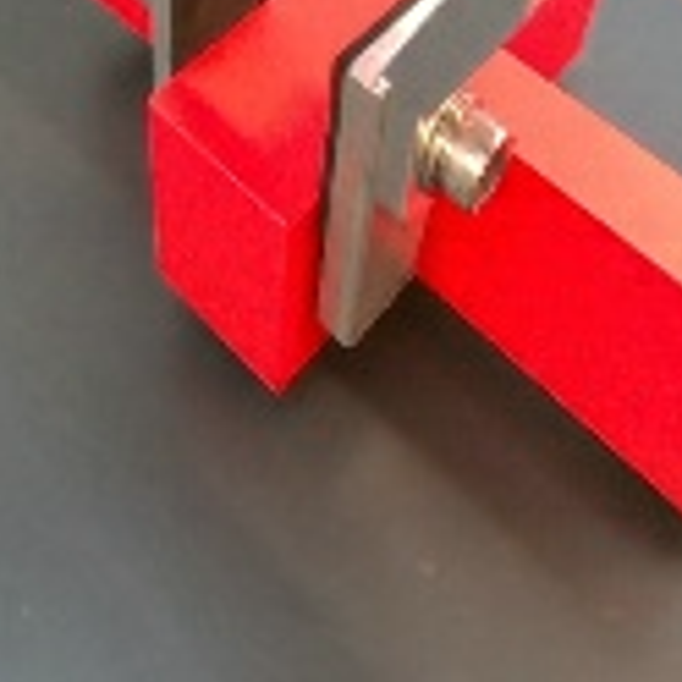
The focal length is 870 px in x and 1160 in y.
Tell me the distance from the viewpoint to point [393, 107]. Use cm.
It's 12 cm away.
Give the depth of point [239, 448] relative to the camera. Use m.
0.15 m, roughly.
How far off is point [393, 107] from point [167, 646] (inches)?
Estimated: 3 in.
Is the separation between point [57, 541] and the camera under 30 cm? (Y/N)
Y.
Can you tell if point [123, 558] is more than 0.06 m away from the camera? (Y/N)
Y.
